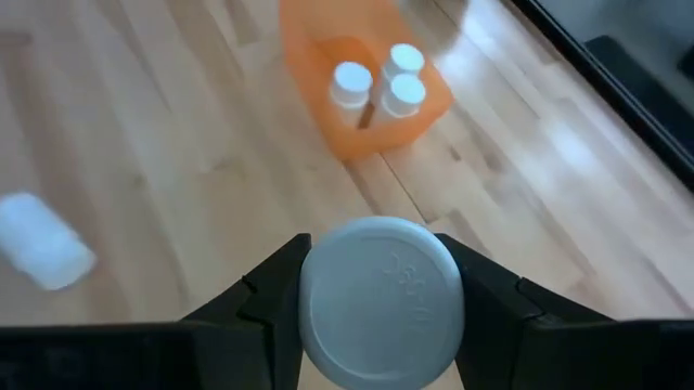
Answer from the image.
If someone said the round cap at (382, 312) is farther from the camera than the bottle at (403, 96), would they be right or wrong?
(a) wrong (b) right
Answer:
a
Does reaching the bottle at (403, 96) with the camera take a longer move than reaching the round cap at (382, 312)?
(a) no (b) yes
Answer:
b
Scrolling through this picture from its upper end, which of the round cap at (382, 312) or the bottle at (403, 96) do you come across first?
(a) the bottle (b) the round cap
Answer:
a
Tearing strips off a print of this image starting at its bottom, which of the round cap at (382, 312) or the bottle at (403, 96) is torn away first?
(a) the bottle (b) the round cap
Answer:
b
